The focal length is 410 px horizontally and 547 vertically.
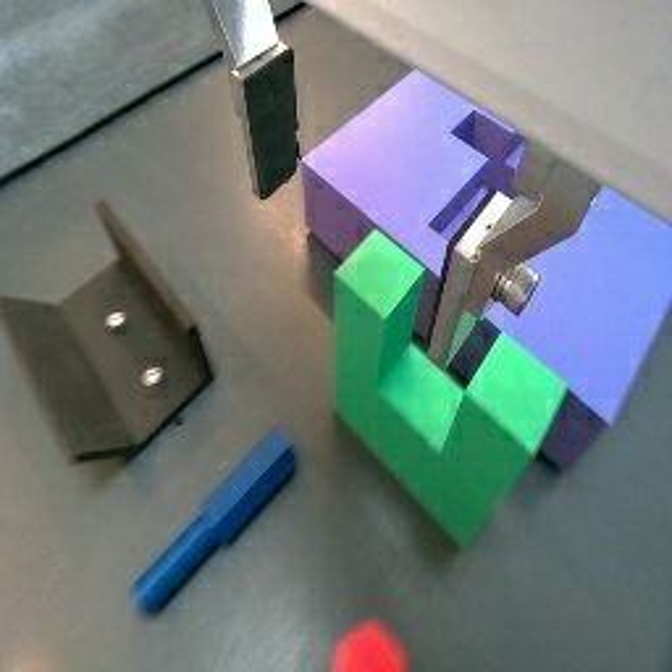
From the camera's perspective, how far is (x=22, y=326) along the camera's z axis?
263 mm

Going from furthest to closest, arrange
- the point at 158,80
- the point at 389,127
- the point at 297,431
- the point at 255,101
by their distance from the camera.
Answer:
the point at 158,80 → the point at 389,127 → the point at 297,431 → the point at 255,101

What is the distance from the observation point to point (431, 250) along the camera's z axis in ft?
0.85

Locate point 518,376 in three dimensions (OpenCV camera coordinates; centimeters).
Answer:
(7.7, 1.2, 16.4)

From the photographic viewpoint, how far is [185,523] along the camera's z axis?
0.24 m

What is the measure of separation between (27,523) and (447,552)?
0.804 feet

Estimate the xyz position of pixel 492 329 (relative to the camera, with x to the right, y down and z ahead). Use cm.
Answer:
(9.4, -0.3, 23.5)

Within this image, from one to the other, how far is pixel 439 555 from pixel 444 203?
0.17m

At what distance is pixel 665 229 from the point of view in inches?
10.35

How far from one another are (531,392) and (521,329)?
7.7cm

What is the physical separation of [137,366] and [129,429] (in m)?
0.04

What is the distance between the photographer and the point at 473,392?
0.531 ft

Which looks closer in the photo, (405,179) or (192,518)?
(192,518)

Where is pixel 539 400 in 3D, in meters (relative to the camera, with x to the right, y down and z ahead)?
(0.083, 0.019, 0.160)

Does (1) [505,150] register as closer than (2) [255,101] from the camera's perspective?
No

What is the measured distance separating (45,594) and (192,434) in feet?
0.32

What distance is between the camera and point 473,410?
0.537ft

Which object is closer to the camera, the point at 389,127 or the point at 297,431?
the point at 297,431

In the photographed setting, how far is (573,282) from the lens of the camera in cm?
24.5

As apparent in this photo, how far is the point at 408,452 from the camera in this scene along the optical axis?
223 millimetres

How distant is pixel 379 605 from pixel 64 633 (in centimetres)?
16.7

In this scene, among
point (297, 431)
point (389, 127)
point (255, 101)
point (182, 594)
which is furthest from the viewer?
point (389, 127)

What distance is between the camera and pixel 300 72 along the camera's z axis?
17.87 inches
